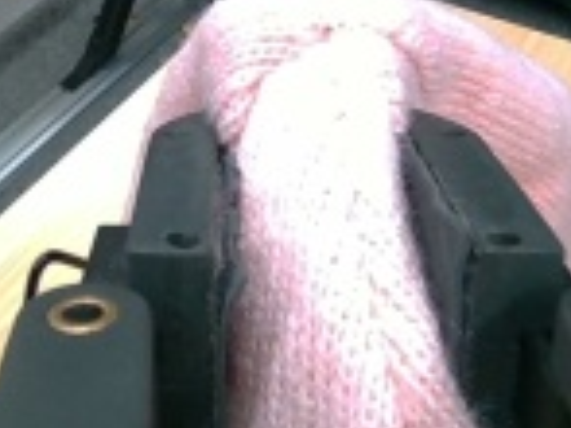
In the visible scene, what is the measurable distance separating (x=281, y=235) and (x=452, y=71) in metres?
0.05

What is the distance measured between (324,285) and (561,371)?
24mm

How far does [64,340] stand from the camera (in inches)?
2.59

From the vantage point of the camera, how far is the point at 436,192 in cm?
8.9

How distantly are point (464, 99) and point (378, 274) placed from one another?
0.05 metres

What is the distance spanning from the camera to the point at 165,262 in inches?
2.96

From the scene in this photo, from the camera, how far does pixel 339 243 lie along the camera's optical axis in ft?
0.29

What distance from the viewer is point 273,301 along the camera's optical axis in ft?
0.29

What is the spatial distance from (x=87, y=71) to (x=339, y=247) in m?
1.41

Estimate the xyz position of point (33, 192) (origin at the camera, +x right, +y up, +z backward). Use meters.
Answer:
(-0.145, 0.012, -0.475)

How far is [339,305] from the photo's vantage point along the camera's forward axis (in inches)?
3.34

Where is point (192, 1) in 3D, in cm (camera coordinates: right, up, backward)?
(-18.0, 40.5, -157.7)

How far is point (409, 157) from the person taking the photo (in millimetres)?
97

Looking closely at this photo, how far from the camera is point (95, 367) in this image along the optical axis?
2.48 inches

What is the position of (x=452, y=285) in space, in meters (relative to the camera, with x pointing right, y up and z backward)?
(0.016, -0.007, -0.084)

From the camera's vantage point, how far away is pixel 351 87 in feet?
0.35

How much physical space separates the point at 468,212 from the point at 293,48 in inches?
1.60
